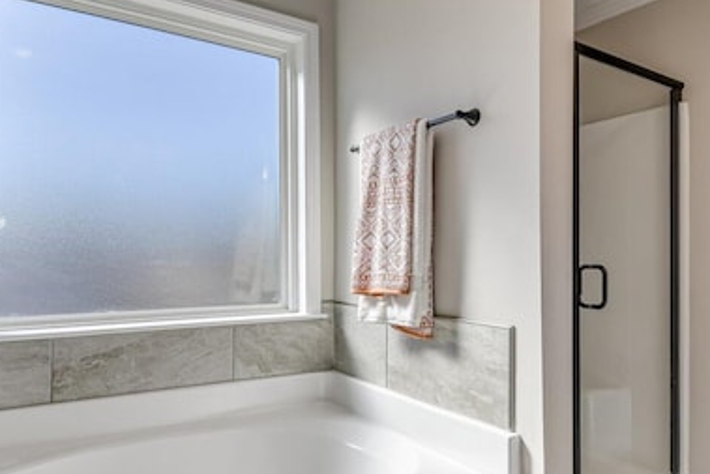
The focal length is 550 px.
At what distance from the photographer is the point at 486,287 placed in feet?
5.54

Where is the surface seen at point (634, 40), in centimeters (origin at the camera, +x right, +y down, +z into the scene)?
(144, -101, 273)

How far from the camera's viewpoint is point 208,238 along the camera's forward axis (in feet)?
7.78

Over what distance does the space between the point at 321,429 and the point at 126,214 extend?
44.3 inches

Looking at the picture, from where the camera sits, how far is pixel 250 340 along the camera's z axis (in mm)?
2287

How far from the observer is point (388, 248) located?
1.93m

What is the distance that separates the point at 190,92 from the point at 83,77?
394mm

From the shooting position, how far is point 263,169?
2.51 metres

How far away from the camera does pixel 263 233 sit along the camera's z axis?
98.4 inches

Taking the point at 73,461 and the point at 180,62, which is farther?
the point at 180,62

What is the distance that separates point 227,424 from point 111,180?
40.8 inches

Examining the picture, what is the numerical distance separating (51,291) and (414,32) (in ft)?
5.32

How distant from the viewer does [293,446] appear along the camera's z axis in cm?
208

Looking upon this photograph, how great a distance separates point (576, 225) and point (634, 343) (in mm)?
1076

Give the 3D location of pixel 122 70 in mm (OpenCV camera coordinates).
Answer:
(-903, -653, 2232)

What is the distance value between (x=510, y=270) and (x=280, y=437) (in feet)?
3.64

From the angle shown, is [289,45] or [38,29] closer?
[38,29]

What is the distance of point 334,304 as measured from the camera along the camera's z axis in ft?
8.13

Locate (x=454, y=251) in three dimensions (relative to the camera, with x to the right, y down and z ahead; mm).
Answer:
(337, 51, 1814)

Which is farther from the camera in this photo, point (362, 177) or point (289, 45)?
point (289, 45)

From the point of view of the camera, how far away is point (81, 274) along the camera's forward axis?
211 cm
